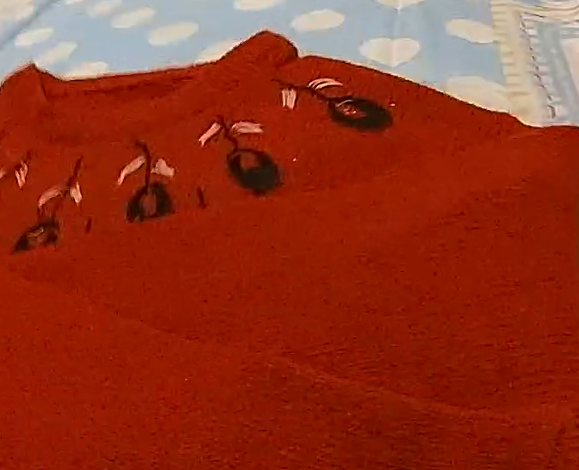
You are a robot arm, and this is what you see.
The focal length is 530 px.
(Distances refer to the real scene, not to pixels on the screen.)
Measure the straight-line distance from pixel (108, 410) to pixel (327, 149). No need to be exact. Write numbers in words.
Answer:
Twelve centimetres.
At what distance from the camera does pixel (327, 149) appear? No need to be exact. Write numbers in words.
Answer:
Twenty centimetres.
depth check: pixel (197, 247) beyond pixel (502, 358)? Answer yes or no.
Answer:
Yes.
